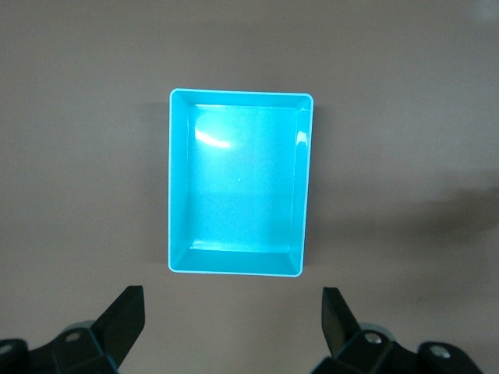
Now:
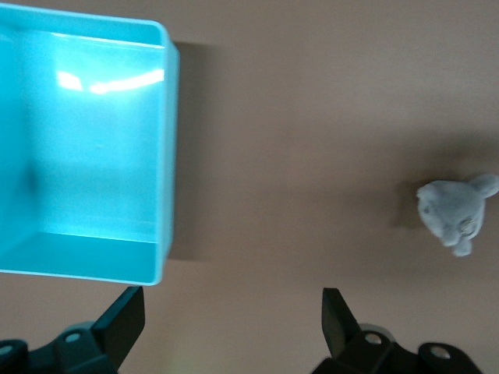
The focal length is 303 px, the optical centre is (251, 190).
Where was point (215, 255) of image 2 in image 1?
[326, 262]
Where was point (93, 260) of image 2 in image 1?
[243, 266]
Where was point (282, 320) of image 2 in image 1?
[380, 317]
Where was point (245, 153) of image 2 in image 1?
[348, 180]
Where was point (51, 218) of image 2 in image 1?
[199, 239]
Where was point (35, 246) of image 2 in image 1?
[195, 259]
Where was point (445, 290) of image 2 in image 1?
out of view
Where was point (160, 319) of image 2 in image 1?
[279, 321]
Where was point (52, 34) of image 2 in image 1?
[215, 107]
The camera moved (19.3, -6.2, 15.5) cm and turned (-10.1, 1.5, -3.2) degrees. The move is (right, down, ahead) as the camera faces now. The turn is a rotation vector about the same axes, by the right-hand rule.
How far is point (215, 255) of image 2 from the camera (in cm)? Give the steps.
Match in image 1: (326, 262)
Lens distortion: small
Corrected for the turn = (326, 262) rotated by (10.1, -1.5, 3.2) degrees = (313, 211)
Shift in x = 313 - 215 = 98 px
Pixels from centre = 313 - 251 = 62 px
Depth = (focal length * move right - pixels from centre * move ahead) / shift = (303 * 19.3 - 62 * 15.5) / 98 = (5847.9 - 961) / 98 = 4886.9 / 98 = 49.9 cm
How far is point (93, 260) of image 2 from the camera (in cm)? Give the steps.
Match in image 1: (243, 266)
Lens distortion: small
Corrected for the turn = (243, 266) rotated by (10.1, -1.5, 3.2) degrees = (233, 210)
Shift in x = 233 - 93 = 140 px
Pixels from centre = 233 - 251 = -18 px
Depth = (focal length * move right - pixels from centre * move ahead) / shift = (303 * 19.3 - (-18) * 15.5) / 140 = (5847.9 - (-279)) / 140 = 6126.9 / 140 = 43.8 cm
